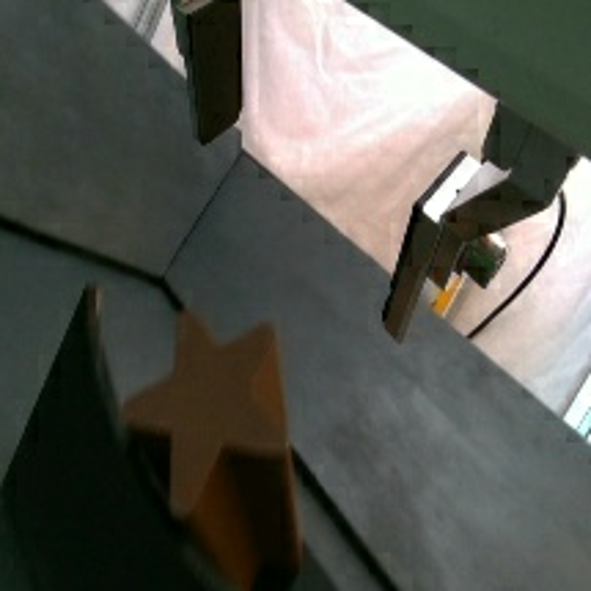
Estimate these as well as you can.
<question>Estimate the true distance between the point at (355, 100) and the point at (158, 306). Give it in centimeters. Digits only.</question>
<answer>38.0</answer>
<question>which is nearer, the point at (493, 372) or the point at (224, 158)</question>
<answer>point at (493, 372)</answer>
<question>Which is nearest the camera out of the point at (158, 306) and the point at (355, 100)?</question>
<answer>point at (158, 306)</answer>
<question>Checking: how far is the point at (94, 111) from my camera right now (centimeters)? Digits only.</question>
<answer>40.4</answer>
